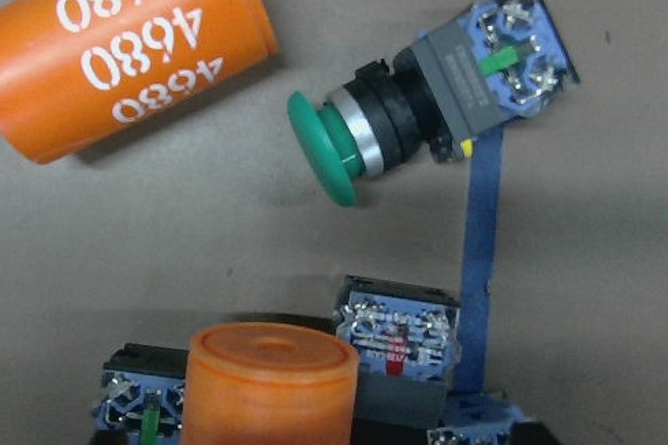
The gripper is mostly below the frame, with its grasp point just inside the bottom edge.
(1) From the tips of the fingers, how far forward along the approach axis is the printed orange cylinder at pixel x=159, y=19? Measure in mm.
Solution: 18 mm
(2) Sideways adjustment for the printed orange cylinder at pixel x=159, y=19?
(A) right: 40 mm (B) left: 40 mm
Solution: (B)
(3) Give the up/down error between the gripper's forward axis and the printed orange cylinder at pixel x=159, y=19, measured in the wrist camera view.
(A) up: 107 mm (B) down: 107 mm
Solution: (A)
